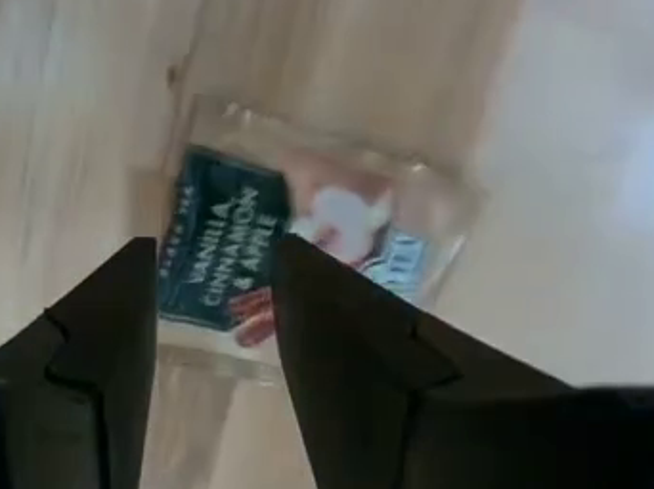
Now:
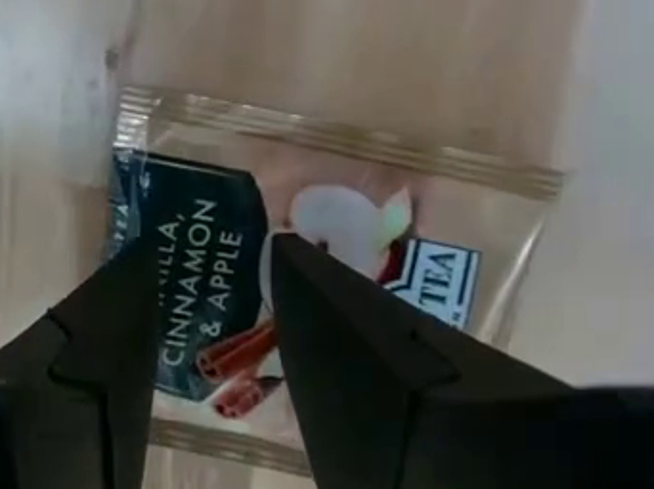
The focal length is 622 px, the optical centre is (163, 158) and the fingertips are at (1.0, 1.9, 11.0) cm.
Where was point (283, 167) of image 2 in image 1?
[306, 171]
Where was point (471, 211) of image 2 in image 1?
[428, 212]
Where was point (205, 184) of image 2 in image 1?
[251, 178]
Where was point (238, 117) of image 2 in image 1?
[277, 131]
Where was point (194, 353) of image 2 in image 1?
[228, 299]
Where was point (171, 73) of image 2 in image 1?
[218, 87]
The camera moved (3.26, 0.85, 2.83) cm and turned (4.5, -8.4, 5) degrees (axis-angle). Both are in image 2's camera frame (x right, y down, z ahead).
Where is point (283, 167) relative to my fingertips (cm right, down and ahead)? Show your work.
Same point in image 1: (306, 171)
Lens distortion: small
With the camera's turn undone = (306, 171) rotated by (-4.5, 8.4, -5) degrees = (410, 205)
Disparity in x = 410 - 283 = 127 px
Pixels from centre = 410 - 163 = 247 px
Depth = (focal length · move right - pixels from centre · move ahead) / disparity = (622 · 3.26 - 247 · 2.83) / 127 = (2027.72 - 699.01) / 127 = 1328.71 / 127 = 10.5 cm
Right of the camera = (x - centre x) · depth / focal length = (283 - 163) · 10.5 / 622 = 2.0 cm
Down from the camera = (y - centre y) · depth / focal length = (167 - 158) · 10.5 / 622 = 0.2 cm
Offset = (right, down, depth) - fingertips = (2.0, 0.2, 10.5) - (1.0, 1.9, 11.0) = (1.0, -1.7, -0.5) cm
Between the fingers? no
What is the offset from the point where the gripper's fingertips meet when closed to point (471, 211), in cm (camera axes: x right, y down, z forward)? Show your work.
Same point in image 1: (428, 212)
Lens distortion: small
With the camera's turn undone = (428, 212) rotated by (-4.5, 8.4, -5) degrees = (553, 238)
Disparity in x = 553 - 471 = 82 px
Pixels from centre = 553 - 163 = 390 px
Depth = (focal length · move right - pixels from centre · move ahead) / disparity = (622 · 3.26 - 390 · 2.83) / 82 = (2027.72 - 1103.7) / 82 = 924.02 / 82 = 11.3 cm
Right of the camera = (x - centre x) · depth / focal length = (471 - 163) · 11.3 / 622 = 5.6 cm
Down from the camera = (y - centre y) · depth / focal length = (211 - 158) · 11.3 / 622 = 1.0 cm
Offset = (right, down, depth) - fingertips = (5.6, 1.0, 11.3) - (1.0, 1.9, 11.0) = (4.6, -0.9, 0.3) cm
Between the fingers? maybe
